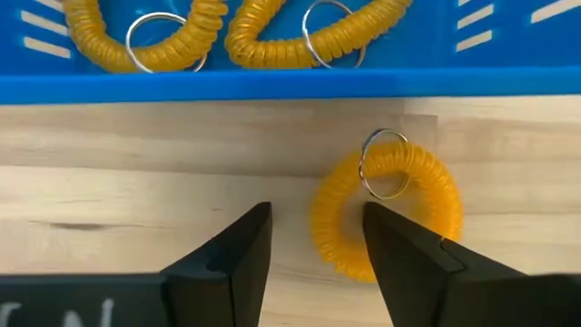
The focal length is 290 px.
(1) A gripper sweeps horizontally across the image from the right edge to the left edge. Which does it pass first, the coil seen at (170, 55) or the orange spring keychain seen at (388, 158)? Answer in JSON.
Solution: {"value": "the orange spring keychain"}
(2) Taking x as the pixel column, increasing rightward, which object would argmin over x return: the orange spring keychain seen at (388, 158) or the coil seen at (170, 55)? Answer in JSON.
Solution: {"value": "the coil"}
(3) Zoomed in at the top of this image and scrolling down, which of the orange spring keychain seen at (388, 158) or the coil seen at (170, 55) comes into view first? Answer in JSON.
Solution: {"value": "the coil"}
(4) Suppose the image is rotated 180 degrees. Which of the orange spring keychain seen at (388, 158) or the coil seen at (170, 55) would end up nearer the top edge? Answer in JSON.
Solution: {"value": "the orange spring keychain"}
